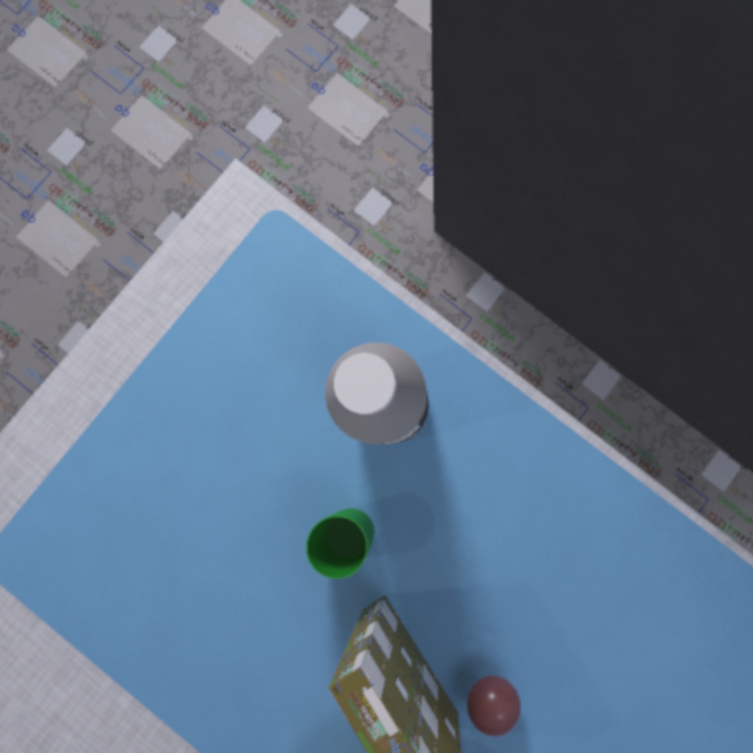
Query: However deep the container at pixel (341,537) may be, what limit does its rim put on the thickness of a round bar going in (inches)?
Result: 1.6
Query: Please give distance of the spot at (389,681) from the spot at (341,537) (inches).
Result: 5.5
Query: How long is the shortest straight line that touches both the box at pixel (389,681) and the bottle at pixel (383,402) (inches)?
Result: 4.6
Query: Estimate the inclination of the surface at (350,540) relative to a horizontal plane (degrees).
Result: 0
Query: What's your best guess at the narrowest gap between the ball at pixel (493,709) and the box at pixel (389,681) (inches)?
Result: 0.3
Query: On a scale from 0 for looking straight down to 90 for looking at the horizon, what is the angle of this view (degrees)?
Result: 8
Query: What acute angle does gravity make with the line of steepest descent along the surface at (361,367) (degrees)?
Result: 90
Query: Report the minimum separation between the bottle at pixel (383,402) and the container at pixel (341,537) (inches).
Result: 2.1
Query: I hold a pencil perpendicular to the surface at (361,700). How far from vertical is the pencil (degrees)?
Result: 0
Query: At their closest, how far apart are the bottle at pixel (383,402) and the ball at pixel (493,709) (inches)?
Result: 7.3
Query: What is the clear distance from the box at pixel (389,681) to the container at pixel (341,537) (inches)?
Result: 1.3
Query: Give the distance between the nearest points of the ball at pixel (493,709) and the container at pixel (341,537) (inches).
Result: 4.9
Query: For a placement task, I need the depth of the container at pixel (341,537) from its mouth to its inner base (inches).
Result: 2.4
